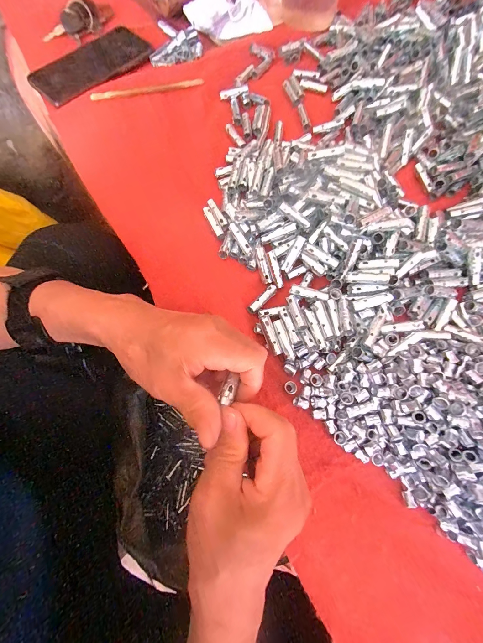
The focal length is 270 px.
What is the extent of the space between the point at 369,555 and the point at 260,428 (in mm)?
164

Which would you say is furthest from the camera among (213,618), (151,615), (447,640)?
(151,615)

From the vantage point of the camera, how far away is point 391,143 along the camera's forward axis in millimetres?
338

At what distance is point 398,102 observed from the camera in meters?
0.350

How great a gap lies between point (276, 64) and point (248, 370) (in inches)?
18.19

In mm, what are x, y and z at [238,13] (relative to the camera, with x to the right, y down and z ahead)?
(-4, -439, 379)

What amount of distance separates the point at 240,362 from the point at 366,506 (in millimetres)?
178

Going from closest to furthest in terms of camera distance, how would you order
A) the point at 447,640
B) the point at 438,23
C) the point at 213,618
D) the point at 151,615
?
1. the point at 213,618
2. the point at 447,640
3. the point at 151,615
4. the point at 438,23

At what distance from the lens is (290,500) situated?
15.0 cm

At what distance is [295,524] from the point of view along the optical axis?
148 mm

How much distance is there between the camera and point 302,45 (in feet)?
1.264

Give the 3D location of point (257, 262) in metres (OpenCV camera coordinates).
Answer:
(0.017, -0.065, 0.291)

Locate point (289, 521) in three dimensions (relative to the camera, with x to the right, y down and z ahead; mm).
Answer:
(26, 110, 146)

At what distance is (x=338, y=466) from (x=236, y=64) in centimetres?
52.7

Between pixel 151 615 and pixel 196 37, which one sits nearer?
pixel 151 615

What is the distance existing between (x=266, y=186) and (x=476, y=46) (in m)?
0.366

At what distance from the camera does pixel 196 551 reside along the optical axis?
0.524ft

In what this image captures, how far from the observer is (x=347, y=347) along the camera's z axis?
26.4 centimetres

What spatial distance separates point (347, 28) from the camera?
0.400 meters

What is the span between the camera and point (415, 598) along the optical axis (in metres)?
0.211

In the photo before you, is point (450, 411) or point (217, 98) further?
point (217, 98)

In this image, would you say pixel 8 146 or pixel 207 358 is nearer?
pixel 207 358

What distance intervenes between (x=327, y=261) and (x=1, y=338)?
13.27 inches
